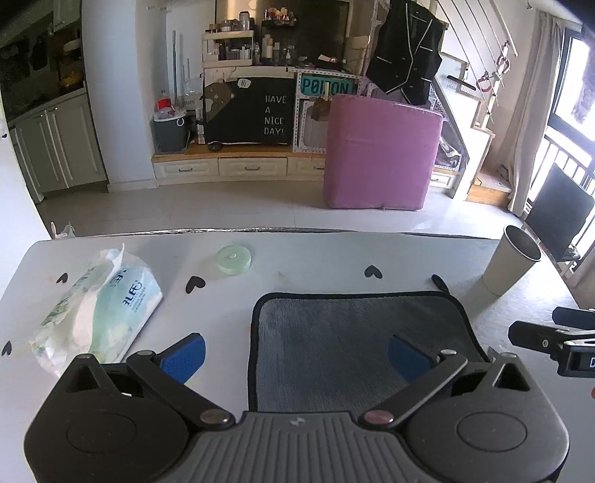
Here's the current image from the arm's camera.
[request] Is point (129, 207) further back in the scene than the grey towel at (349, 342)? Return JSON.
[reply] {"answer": true}
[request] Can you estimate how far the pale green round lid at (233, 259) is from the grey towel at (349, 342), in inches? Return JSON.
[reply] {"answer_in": 7.6}
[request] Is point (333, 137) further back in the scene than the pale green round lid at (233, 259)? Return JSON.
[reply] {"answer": true}
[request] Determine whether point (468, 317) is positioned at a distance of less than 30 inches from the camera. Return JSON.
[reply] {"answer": true}
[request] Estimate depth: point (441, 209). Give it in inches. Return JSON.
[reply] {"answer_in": 75.8}
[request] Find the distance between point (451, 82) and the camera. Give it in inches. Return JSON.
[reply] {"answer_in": 52.6}
